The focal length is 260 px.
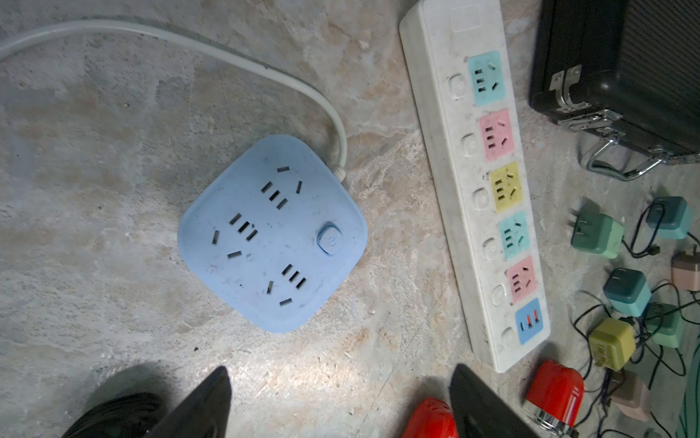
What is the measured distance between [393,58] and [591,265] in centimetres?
34.7

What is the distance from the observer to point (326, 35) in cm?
19.4

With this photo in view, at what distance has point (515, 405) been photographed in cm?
30.1

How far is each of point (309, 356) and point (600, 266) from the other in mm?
388

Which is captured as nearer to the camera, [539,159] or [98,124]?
[98,124]

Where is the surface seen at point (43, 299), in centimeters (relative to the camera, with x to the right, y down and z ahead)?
(-17.3, 4.2, 13.8)

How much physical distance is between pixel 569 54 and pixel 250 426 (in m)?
0.394

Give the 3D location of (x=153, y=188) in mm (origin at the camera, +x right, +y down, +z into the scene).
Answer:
(-121, -17, 156)

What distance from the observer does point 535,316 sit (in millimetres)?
258

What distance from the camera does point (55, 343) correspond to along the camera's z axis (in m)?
0.141

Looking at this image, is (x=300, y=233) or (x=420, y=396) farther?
(x=420, y=396)

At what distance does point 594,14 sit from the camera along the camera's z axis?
232mm

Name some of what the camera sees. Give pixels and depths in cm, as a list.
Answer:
- blue square socket block (271,234): 15.6 cm

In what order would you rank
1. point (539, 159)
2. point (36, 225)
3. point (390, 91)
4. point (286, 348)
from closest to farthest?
point (36, 225) → point (286, 348) → point (390, 91) → point (539, 159)

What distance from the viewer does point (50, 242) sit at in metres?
0.138

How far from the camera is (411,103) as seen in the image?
224 millimetres

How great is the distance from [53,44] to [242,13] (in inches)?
4.03

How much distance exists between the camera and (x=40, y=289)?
0.137 metres
